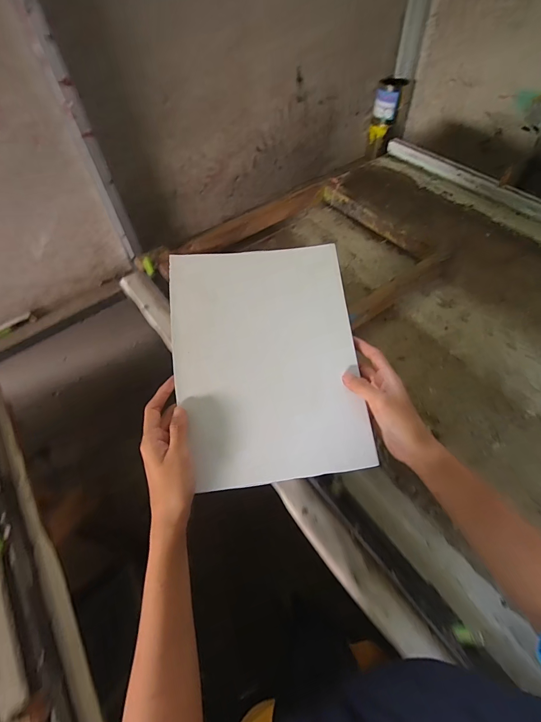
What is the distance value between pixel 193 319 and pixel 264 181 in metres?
1.00

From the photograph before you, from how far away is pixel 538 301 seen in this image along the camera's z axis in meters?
0.69

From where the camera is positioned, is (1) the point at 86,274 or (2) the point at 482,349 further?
(1) the point at 86,274

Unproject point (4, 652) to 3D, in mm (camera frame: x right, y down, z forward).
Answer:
(-313, 344, 397)

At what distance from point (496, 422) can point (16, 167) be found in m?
1.13

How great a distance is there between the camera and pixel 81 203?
91.8cm

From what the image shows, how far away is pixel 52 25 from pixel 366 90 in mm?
1005

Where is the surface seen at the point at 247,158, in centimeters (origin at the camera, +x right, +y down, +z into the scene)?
(-7.4, -64.9, 111.0)

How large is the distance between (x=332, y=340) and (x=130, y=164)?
32.03 inches

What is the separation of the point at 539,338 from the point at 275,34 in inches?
40.02

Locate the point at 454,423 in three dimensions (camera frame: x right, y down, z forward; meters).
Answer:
(0.289, 0.100, 0.531)

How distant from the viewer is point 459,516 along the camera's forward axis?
330mm

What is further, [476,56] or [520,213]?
[476,56]

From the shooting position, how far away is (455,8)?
1.07 m

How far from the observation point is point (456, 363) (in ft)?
1.95

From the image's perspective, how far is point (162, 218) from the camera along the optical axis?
1.02 meters

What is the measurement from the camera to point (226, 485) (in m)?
0.36

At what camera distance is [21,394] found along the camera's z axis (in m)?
1.05

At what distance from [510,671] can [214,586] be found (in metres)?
0.41

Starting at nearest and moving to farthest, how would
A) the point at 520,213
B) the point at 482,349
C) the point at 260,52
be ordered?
1. the point at 482,349
2. the point at 520,213
3. the point at 260,52

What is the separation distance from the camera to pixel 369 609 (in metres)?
0.40

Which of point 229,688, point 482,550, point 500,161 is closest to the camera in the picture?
point 482,550

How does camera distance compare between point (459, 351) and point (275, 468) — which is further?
point (459, 351)
